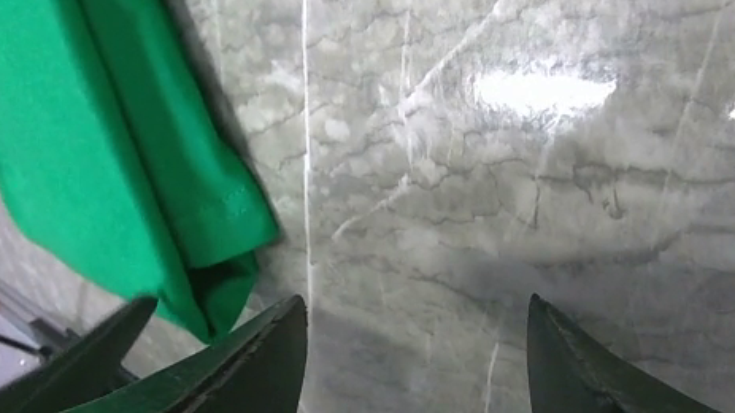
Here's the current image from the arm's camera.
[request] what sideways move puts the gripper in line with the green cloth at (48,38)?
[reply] Estimate: 11.7 cm left.
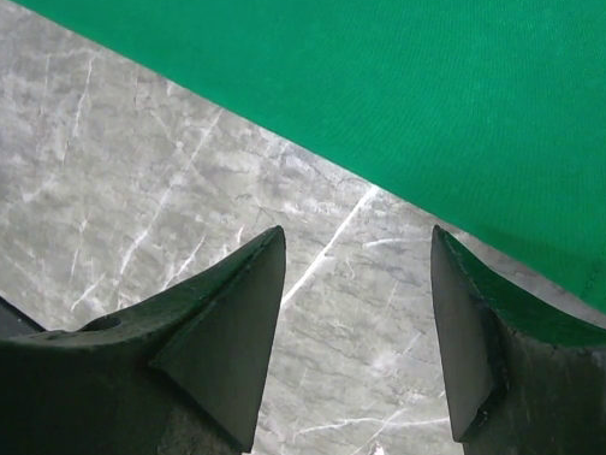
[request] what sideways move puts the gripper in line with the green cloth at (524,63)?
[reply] Estimate: 5.4 cm right.
